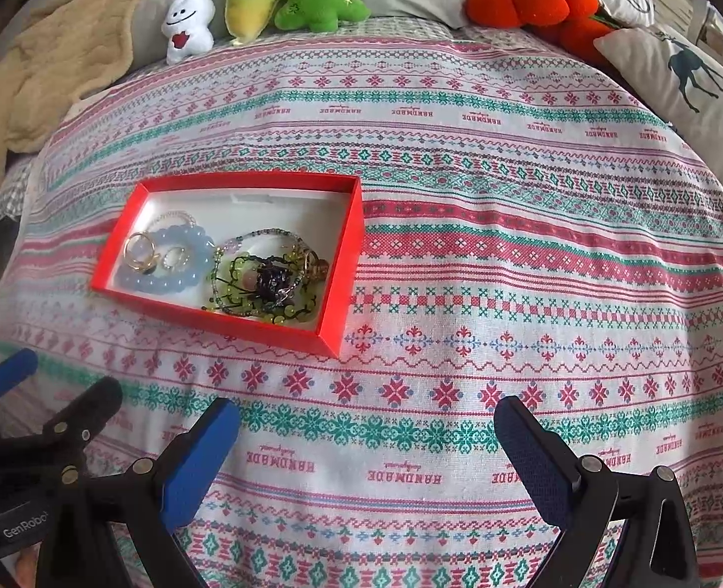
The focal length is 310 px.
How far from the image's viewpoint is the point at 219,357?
0.185 metres

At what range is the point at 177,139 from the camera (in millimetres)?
287

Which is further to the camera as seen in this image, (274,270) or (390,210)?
(390,210)

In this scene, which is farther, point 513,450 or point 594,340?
point 594,340

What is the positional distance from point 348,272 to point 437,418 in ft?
0.322

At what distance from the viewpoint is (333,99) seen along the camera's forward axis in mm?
279

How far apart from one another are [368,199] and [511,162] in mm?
148

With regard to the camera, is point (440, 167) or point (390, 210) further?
point (440, 167)

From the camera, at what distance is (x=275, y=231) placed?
0.180 meters

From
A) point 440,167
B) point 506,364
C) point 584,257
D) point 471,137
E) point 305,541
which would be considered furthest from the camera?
point 471,137

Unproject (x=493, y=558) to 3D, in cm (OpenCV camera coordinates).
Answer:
(7.9, 15.6, 11.9)

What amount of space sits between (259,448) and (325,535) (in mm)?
64

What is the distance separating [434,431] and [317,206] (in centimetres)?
14.8

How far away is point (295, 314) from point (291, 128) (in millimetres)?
215

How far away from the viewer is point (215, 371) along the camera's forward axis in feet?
0.594

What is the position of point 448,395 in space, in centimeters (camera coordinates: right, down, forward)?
(5.0, 5.8, 16.4)

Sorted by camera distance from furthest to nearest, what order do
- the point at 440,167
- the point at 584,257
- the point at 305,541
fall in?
1. the point at 440,167
2. the point at 584,257
3. the point at 305,541

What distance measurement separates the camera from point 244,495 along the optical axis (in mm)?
147

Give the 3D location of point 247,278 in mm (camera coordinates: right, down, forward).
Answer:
(-65, -10, 167)

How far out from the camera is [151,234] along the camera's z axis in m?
0.185

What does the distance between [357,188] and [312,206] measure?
3.2 cm

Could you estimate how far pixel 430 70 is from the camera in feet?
0.906

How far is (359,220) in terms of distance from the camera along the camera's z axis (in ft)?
0.617
